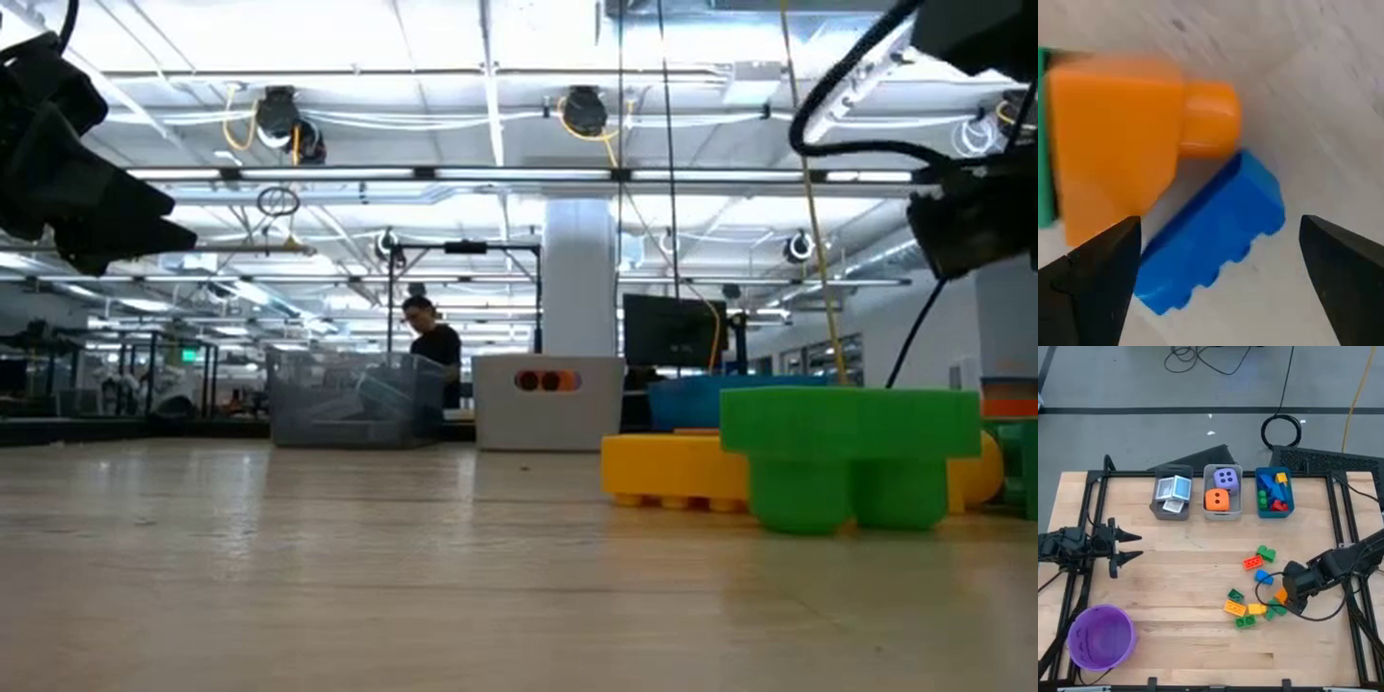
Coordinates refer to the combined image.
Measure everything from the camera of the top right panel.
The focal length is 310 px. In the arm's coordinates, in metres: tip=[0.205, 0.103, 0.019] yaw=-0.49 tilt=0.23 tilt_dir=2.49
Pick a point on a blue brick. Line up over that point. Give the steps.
Blue brick: pixel (1211, 231)
Spot straight below the gripper: (1220, 220)
Offset right in the image ≈ -0.003 m
Offset up in the image ≈ -0.005 m
Image right, in the arm's axes = (cos(yaw), sin(yaw)) = (cos(-0.49), sin(-0.49)) = (0.882, -0.471)
Image up, in the arm's axes = (-sin(yaw), cos(yaw)) = (0.471, 0.882)
Move = offset right × image right + offset up × image up = -0.003 × (0.882, -0.471) + (-0.005) × (0.471, 0.882) = (-0.005, -0.003) m
Goal = tip + move = (0.205, 0.103) + (-0.005, -0.003) = (0.200, 0.100) m
Length of the move = √((-0.005)² + (-0.003)²) = 0.006 m
Lined up before the move (within 0.02 m)? 0.006 < 0.02, so yes
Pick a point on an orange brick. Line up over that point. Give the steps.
Orange brick: pixel (1116, 140)
Spot straight below the gripper: (1220, 220)
Offset right in the image ≈ -0.034 m
Offset up in the image ≈ 0.030 m
Image right, in the arm's axes = (cos(yaw), sin(yaw)) = (cos(-0.49), sin(-0.49)) = (0.882, -0.471)
Image up, in the arm's axes = (-sin(yaw), cos(yaw)) = (0.471, 0.882)
Move = offset right × image right + offset up × image up = -0.034 × (0.882, -0.471) + 0.030 × (0.471, 0.882) = (-0.016, 0.042) m
Goal = tip + move = (0.205, 0.103) + (-0.016, 0.042) = (0.189, 0.145) m
Length of the move = √((-0.016)² + 0.042²) = 0.045 m
Lined up before the move (within 0.02 m)? 0.045 ≥ 0.02, so no
